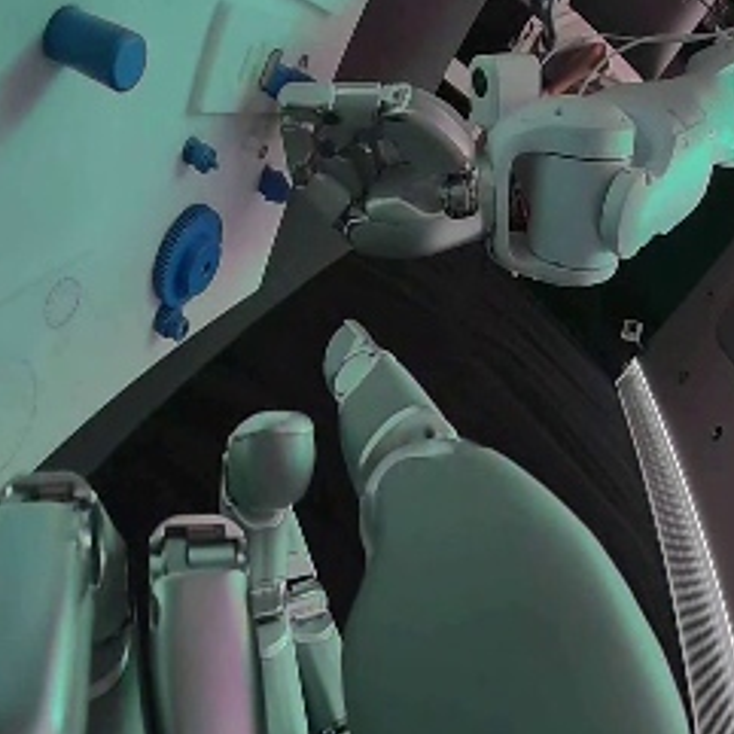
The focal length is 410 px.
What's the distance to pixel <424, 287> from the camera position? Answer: 174.0 centimeters
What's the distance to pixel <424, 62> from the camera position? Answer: 52.9 centimeters
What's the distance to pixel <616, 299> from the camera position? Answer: 244.5 centimeters
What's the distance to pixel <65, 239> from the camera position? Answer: 16.0 centimeters
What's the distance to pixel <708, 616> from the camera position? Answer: 112.9 centimeters
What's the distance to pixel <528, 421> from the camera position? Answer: 151.8 centimeters
